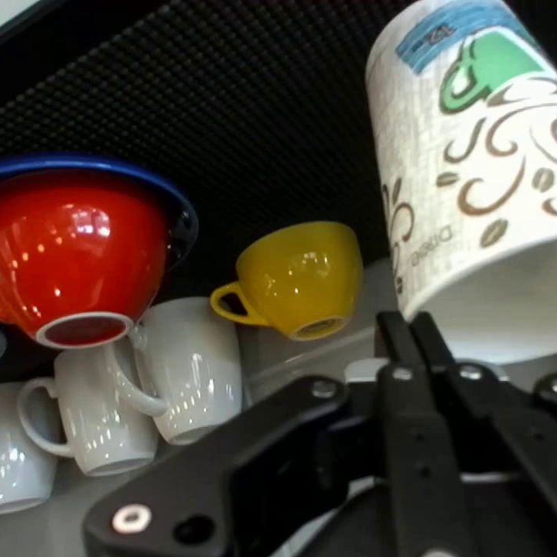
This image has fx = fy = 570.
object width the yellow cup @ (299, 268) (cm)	8.8
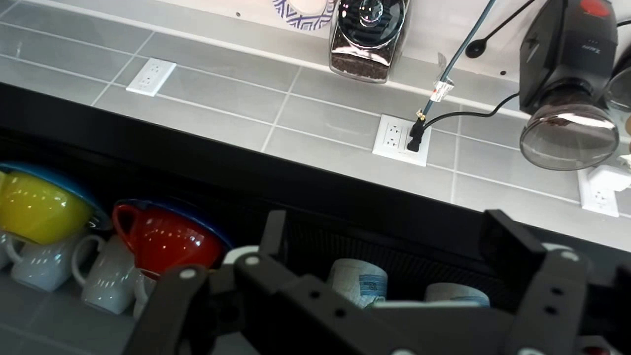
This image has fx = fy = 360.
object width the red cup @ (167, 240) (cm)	6.7
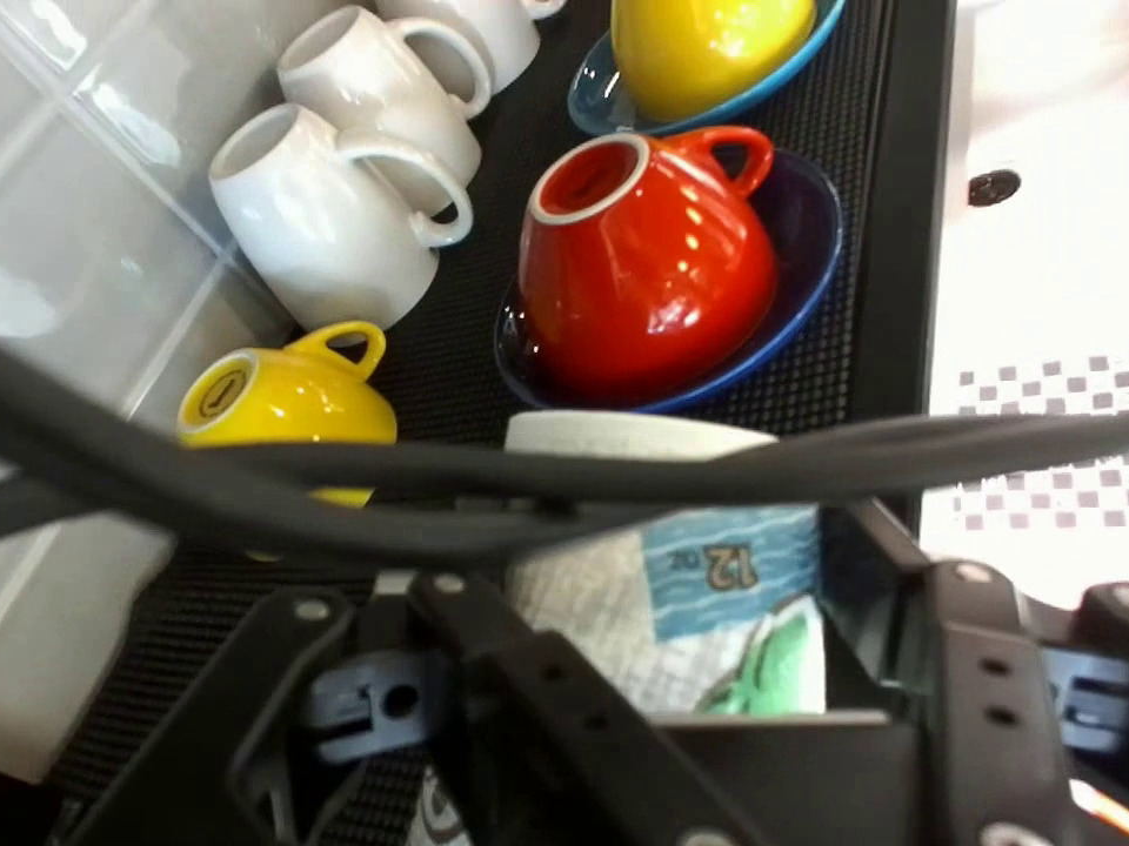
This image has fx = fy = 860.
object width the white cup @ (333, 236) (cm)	12.0
